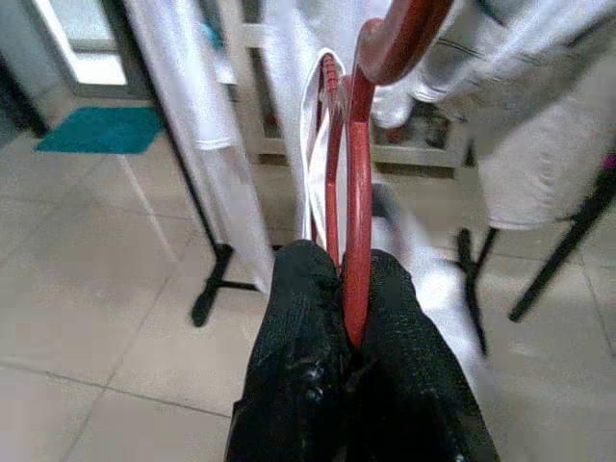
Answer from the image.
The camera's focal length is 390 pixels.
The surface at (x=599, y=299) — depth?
36.7 in
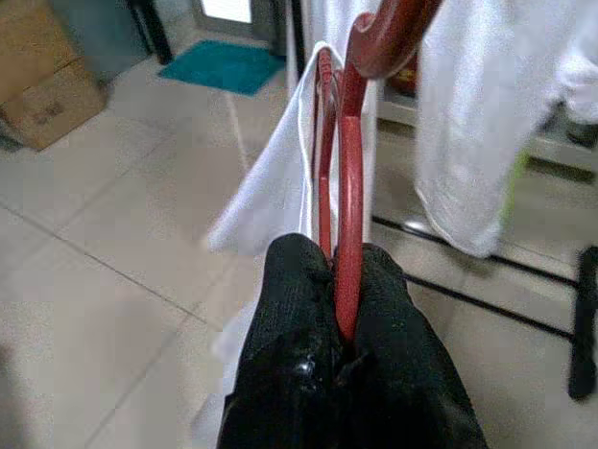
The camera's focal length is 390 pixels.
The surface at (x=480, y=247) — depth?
28.5 in
